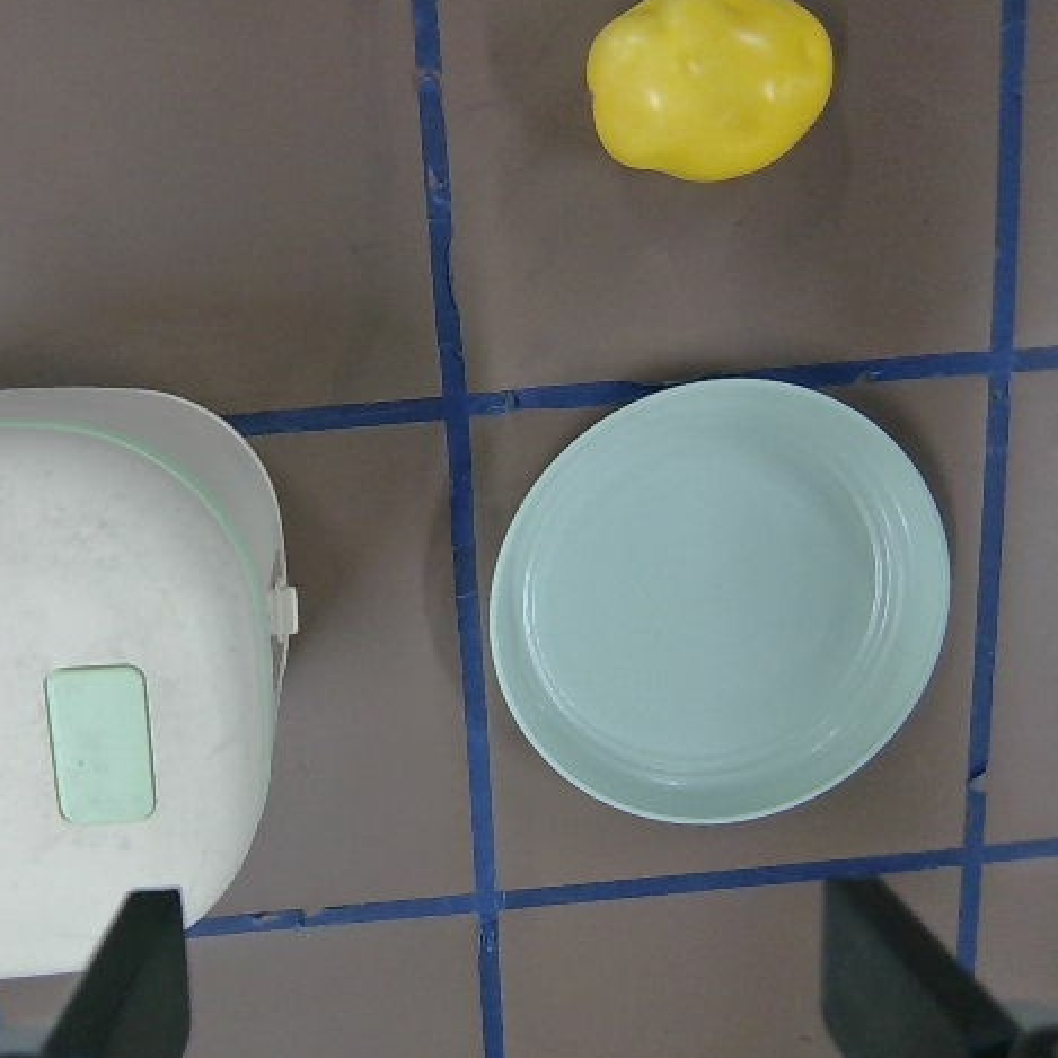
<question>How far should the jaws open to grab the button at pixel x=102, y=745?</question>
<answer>about 2.6 cm</answer>
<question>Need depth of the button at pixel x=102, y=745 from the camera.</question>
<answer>about 28.0 cm</answer>
